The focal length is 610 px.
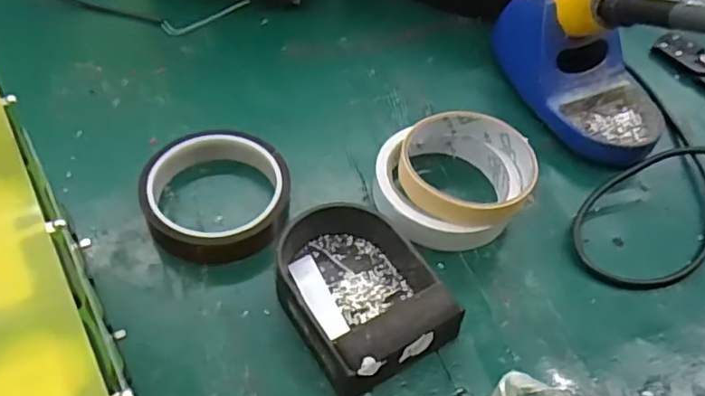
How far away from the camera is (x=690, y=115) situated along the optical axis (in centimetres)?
47.8

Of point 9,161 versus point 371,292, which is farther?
point 371,292

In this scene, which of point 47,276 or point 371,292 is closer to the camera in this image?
point 47,276

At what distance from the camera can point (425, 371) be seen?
328mm

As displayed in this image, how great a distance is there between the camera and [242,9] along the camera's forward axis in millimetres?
519

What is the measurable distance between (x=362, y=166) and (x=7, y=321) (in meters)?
0.273

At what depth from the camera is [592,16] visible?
41.5cm

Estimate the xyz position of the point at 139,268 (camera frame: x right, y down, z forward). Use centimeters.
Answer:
(-12.7, 4.2, 35.5)

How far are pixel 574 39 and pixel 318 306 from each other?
0.276 metres

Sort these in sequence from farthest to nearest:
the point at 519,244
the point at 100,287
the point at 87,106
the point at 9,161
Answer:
the point at 87,106 → the point at 519,244 → the point at 100,287 → the point at 9,161

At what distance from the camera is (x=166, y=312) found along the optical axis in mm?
339

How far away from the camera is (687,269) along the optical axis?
0.383 m

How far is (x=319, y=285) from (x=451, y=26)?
0.288 metres

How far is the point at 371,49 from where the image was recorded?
1.629 feet

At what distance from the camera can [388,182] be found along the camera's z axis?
384 millimetres

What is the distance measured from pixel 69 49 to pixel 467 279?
0.348m

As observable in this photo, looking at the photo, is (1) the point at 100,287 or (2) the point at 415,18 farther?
(2) the point at 415,18

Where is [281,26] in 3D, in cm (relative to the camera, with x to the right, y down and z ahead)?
(-6.0, -14.2, 50.7)

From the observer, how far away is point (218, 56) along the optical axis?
1.591 ft

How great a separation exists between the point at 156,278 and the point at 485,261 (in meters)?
0.201

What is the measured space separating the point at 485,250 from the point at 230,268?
160mm

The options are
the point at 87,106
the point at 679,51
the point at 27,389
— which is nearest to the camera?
the point at 27,389

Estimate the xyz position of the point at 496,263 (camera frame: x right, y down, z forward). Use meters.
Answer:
(0.090, 0.041, 0.380)
